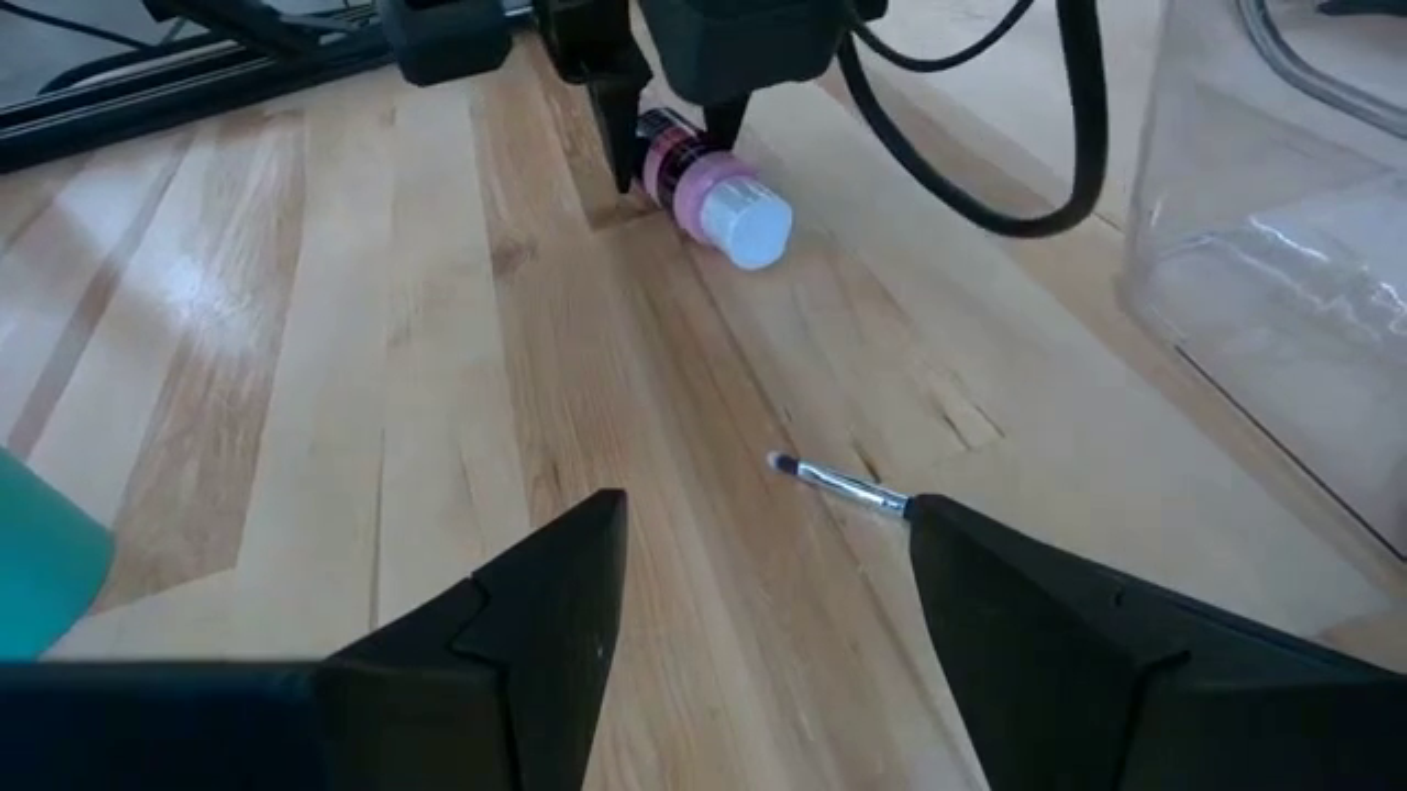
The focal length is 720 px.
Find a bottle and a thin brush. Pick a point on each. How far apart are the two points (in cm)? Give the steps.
Bottle: at (700, 183), depth ≈ 25.1 cm
Thin brush: at (867, 493), depth ≈ 18.7 cm
Difference in the image plane ≈ 11.0 cm
Depth difference = 25.1 - 18.7 = 6.4 cm
Straight-line distance = √(difference in the image plane² + depth difference²) = √(11.0² + 6.4²) = 12.7 cm
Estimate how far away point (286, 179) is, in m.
0.387
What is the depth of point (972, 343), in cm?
21.7
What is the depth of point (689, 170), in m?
0.258
